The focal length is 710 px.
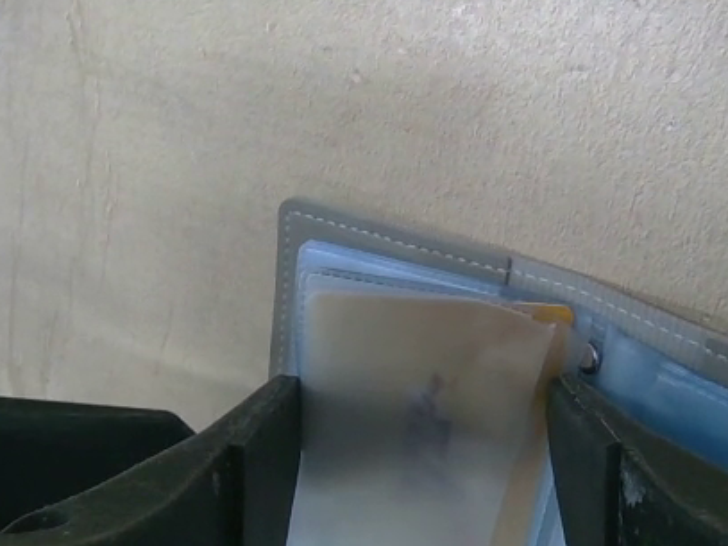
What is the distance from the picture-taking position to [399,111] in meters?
0.156

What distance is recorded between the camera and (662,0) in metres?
0.118

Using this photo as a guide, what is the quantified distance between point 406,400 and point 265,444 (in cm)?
3.8

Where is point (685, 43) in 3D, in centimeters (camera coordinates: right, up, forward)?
(5.5, 3.9, 11.8)

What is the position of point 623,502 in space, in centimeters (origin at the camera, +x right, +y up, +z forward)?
(3.5, -3.1, 8.9)

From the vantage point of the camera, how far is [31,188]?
0.251 m

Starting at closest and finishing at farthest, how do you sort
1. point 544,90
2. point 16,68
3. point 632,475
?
point 632,475, point 544,90, point 16,68

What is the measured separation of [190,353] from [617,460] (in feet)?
0.516

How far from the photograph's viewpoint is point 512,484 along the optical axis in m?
0.149

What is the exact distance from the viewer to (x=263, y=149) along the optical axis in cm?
18.3

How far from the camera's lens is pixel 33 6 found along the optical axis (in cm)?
22.3

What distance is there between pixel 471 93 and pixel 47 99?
0.491ft

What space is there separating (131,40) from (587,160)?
0.132m

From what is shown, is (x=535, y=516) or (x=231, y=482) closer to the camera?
(x=231, y=482)

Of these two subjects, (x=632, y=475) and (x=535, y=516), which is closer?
(x=632, y=475)

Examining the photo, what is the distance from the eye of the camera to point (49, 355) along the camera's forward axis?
277 millimetres

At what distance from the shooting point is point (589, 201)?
135mm

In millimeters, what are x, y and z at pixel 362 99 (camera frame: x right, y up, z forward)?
(0, 39, 161)

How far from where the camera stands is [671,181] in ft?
0.409

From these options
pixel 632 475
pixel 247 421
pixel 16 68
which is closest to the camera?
pixel 632 475

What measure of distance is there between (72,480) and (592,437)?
4.39 inches

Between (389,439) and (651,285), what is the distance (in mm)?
62
